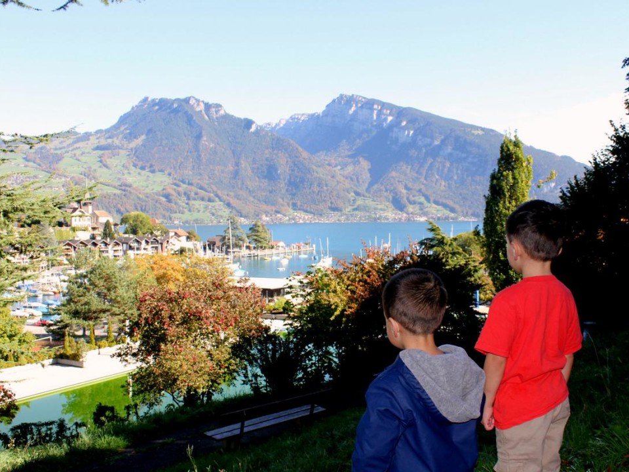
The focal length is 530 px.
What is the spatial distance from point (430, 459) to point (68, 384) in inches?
948

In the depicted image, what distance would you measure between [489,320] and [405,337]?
0.48 metres

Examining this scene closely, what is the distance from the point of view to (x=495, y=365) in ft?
7.65

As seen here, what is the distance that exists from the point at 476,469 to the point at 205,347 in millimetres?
10962

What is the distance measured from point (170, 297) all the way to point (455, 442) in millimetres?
12945

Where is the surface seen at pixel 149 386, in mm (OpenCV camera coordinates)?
(-4418, 4018, 14167)

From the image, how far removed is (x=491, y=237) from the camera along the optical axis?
3049cm

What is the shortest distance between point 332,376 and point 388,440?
11.4 meters

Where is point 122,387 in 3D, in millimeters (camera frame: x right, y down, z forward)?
(-7573, 5950, 20879)

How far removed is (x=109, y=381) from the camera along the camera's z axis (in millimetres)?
23411

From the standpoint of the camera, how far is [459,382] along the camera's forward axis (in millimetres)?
2086

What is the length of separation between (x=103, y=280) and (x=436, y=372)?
3498cm

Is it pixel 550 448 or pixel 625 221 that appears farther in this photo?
pixel 625 221

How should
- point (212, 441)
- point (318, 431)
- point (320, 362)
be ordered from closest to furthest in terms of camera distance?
1. point (318, 431)
2. point (212, 441)
3. point (320, 362)

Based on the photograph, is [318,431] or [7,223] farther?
[7,223]

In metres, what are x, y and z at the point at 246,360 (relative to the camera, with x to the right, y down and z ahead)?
(-1.75, 3.18, 13.62)

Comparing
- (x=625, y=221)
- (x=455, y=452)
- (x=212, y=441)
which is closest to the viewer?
(x=455, y=452)

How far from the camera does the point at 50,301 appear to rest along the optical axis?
65.6 metres

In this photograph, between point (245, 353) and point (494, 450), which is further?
point (245, 353)

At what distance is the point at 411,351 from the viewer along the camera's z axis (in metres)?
2.06

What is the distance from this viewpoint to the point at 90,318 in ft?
109

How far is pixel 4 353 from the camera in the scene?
11240 mm

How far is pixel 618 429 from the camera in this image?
3547 millimetres
